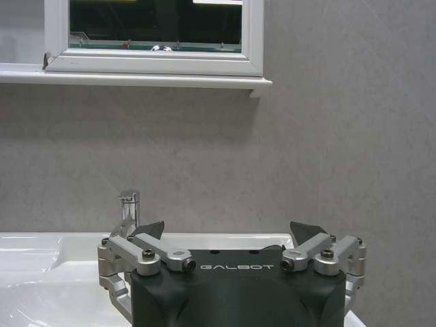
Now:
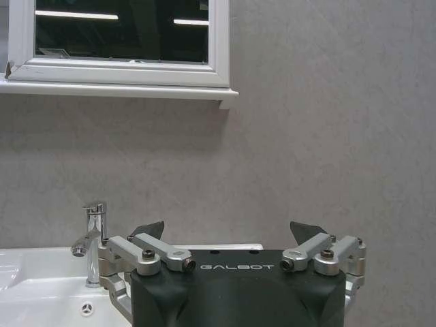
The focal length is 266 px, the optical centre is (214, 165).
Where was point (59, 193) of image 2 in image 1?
[93, 180]
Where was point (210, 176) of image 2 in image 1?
[239, 165]
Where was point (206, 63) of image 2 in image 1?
[239, 50]
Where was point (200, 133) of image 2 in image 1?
[230, 122]
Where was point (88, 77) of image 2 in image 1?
[122, 67]
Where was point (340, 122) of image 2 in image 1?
[375, 111]
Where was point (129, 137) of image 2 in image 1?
[160, 127]
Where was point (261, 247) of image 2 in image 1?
[290, 237]
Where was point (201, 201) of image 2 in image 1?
[230, 191]
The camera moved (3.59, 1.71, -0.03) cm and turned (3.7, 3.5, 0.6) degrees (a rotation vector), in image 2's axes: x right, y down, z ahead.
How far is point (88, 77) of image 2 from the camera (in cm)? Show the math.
In image 1: (122, 67)
Lens distortion: small
Corrected for the turn = (122, 67) rotated by (-3.7, -3.5, -0.6) degrees = (105, 85)
Shift in x = 105 - 88 = 17 px
Pixels from centre = 105 - 214 = -109 px
Depth = (focal length · move right - pixels from centre · move ahead) / shift = (266 · 3.59 - (-109) · (-0.03)) / 17 = (954.94 - 3.27) / 17 = 951.67 / 17 = 56.0 cm
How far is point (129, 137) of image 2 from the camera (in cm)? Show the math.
In image 1: (160, 127)
Lens distortion: small
Corrected for the turn = (160, 127) rotated by (-3.7, -3.5, -0.6) degrees = (143, 145)
Shift in x = 143 - 129 = 14 px
Pixels from centre = 143 - 214 = -71 px
Depth = (focal length · move right - pixels from centre · move ahead) / shift = (266 · 3.59 - (-71) · (-0.03)) / 14 = (954.94 - 2.13) / 14 = 952.81 / 14 = 68.1 cm
